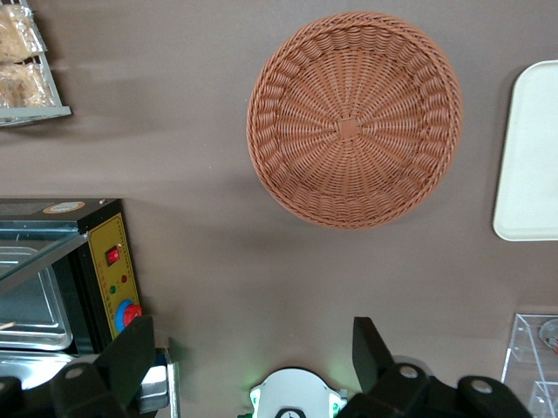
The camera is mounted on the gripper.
| the surface at (x=540, y=93) z distance from camera | 473 mm. |
| measured depth of the surface at (x=261, y=175) | 502 mm. |
| depth reading for the surface at (x=64, y=251) | 460 mm. |
